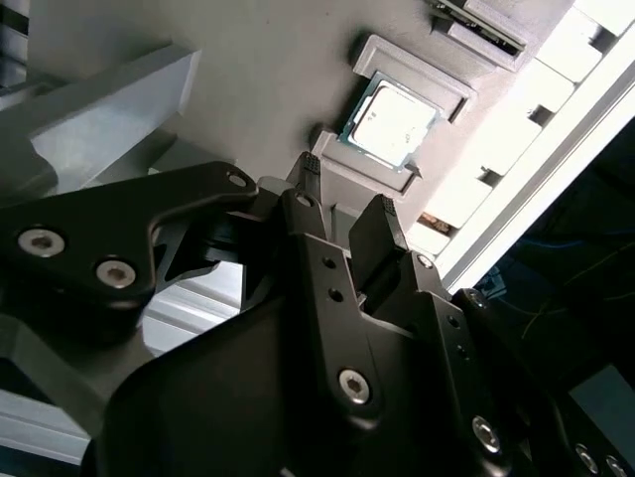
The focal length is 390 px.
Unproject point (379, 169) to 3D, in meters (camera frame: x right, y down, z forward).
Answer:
(0.033, -0.035, 0.205)

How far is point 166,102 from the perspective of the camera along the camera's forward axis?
0.17 meters

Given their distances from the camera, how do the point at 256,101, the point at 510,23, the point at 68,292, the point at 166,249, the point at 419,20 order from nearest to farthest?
1. the point at 68,292
2. the point at 166,249
3. the point at 510,23
4. the point at 419,20
5. the point at 256,101

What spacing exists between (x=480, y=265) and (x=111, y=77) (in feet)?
0.75

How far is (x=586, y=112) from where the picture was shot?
20.3 centimetres

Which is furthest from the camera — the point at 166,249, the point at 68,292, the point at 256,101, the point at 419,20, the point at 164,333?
the point at 164,333

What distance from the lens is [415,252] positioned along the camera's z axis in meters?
0.13

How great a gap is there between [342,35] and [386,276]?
0.12m

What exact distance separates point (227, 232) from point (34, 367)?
0.177ft

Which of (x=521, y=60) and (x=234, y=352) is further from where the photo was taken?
(x=521, y=60)

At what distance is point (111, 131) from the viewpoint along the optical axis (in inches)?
4.94

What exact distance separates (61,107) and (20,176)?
32mm

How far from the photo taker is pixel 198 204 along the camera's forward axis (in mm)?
96

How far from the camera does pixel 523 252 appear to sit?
1.21 metres

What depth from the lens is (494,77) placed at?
18.8 centimetres

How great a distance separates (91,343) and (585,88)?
0.24m

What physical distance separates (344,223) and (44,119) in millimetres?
158

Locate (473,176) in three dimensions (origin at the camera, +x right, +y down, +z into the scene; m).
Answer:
(0.090, -0.034, 0.225)

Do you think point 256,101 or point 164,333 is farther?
point 164,333

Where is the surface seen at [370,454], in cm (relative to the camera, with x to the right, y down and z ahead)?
(0.9, 3.5, 6.3)

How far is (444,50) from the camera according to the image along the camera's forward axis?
0.596 ft

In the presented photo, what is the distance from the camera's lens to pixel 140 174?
0.22 metres

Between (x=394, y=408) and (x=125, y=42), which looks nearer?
(x=394, y=408)
